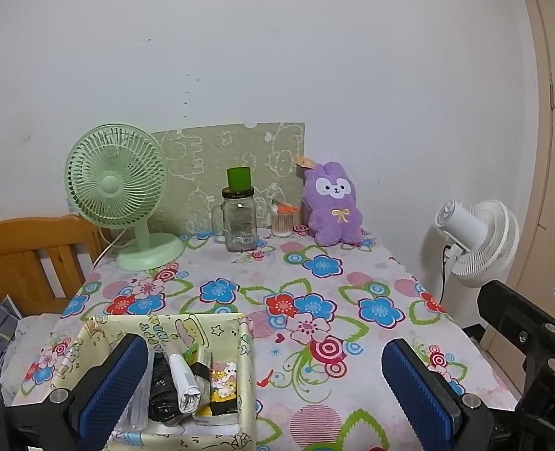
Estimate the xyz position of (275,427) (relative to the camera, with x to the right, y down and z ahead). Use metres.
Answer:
(0.001, 0.217, 0.249)

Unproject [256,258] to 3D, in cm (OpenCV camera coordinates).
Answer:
(-4.6, 7.1, 61.3)

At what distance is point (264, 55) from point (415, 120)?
1.547 ft

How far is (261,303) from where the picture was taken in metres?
0.47

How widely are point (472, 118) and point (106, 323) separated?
111.9 cm

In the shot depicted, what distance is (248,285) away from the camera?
0.52 meters

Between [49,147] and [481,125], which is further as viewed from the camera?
[481,125]

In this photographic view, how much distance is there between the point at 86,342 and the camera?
24.2 cm

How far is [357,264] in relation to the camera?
0.58m

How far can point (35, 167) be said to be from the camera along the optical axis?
59.0 cm

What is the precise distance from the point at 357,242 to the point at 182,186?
18.41 inches

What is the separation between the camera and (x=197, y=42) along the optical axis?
1.907ft

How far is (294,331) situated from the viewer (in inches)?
15.71

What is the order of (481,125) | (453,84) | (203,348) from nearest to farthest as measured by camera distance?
(203,348), (453,84), (481,125)

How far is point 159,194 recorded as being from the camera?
0.52 meters

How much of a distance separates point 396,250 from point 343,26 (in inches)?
28.15

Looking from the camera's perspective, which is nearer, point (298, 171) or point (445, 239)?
point (298, 171)
